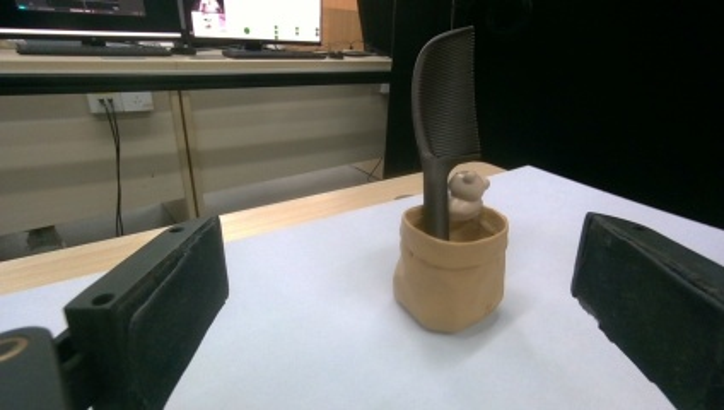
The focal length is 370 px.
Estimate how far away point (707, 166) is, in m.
0.76
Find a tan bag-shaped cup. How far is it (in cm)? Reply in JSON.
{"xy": [449, 272], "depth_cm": 23.9}
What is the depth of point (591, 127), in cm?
92.6
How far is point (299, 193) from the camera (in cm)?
195.9
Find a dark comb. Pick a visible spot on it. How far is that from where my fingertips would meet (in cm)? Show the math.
Where the fingertips would meet: pixel (396, 226), depth ≈ 11.2 cm
Dark comb: pixel (444, 110), depth ≈ 27.6 cm
Ahead = object depth - fingertip depth = 27.6 - 11.2 = 16.4 cm
Right of the fingertips ≈ 5.2 cm
Down from the fingertips ≈ -7.7 cm
Total distance = √(ahead² + right² + down²) = √(16.4² + 5.2² + (-7.7)²) = 18.8 cm
